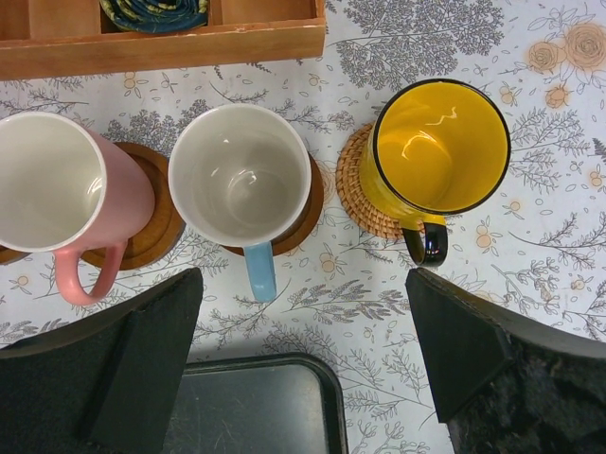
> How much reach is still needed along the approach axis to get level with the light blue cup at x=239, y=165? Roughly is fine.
around 15 centimeters
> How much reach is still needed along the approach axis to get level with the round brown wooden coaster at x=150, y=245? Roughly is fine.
around 11 centimeters
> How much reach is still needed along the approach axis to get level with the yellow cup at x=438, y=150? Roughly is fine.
around 17 centimeters
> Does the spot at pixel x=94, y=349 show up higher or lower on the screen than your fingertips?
lower
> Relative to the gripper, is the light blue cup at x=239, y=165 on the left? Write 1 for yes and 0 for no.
1
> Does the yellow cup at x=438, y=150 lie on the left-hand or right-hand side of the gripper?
right
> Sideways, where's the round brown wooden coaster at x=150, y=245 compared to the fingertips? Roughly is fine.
left by 13 centimeters
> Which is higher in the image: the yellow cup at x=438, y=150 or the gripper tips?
the yellow cup at x=438, y=150
